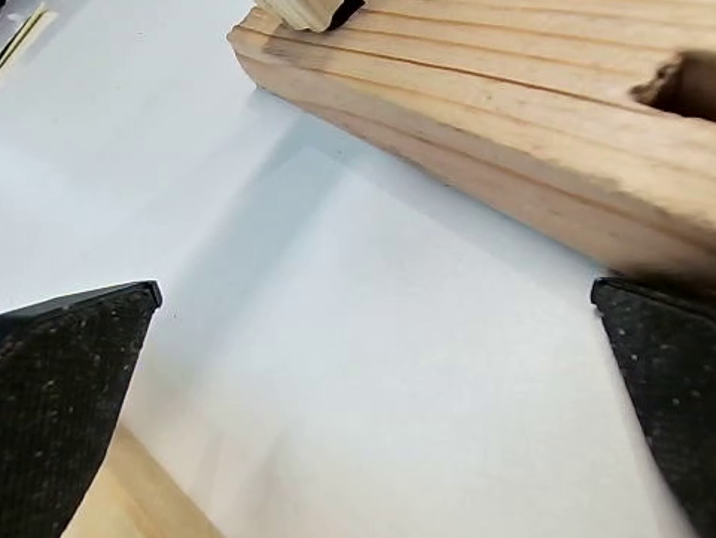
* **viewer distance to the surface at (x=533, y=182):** 9.2 cm
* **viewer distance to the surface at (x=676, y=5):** 8.5 cm
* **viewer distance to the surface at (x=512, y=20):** 10.5 cm
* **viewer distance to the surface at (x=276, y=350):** 13.1 cm
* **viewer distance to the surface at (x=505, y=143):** 8.9 cm
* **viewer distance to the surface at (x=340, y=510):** 9.9 cm
